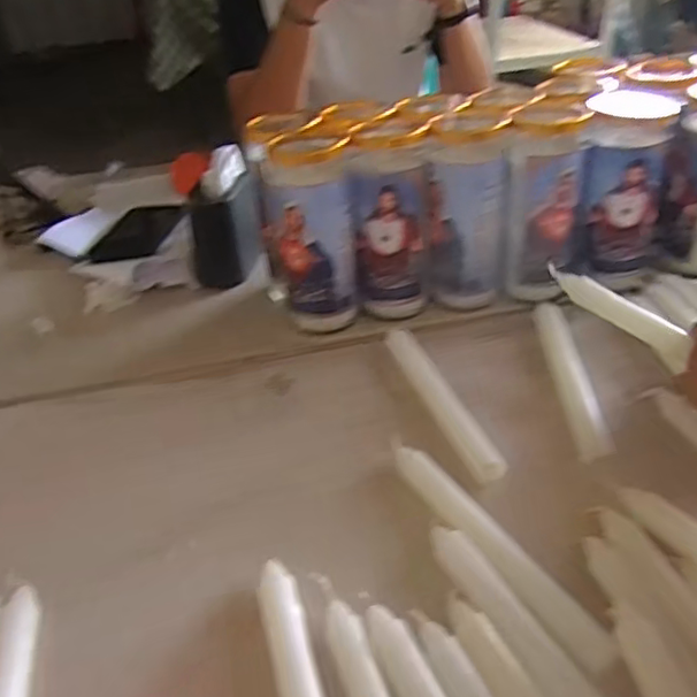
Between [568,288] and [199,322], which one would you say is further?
[199,322]

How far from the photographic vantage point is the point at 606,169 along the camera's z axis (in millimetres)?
643

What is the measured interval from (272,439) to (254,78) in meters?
0.714

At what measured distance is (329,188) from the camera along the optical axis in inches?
24.41

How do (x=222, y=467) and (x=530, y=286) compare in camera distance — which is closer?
(x=222, y=467)

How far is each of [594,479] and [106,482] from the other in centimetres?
36.8

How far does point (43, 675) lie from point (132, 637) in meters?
0.052

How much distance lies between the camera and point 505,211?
664 millimetres

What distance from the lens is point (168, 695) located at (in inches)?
15.38

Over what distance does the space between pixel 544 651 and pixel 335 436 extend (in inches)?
9.46

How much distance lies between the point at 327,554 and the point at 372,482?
72 millimetres

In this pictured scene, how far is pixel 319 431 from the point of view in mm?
566

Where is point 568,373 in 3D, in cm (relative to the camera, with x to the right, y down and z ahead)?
(18.3, 2.1, 56.6)

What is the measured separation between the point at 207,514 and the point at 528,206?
0.409 m

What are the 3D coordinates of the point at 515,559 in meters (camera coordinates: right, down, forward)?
(0.103, 0.130, 0.421)

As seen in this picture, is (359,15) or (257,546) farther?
(359,15)

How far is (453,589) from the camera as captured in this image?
413 mm

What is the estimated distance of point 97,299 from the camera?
2.535 feet

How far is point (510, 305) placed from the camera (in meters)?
0.684

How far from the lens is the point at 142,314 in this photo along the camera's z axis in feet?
2.468

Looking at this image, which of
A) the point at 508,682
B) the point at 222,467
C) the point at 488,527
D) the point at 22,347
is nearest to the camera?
the point at 508,682

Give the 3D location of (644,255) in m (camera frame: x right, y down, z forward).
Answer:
(0.309, -0.097, 0.708)

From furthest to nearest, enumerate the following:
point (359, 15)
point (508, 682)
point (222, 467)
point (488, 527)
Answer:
point (359, 15) → point (222, 467) → point (488, 527) → point (508, 682)
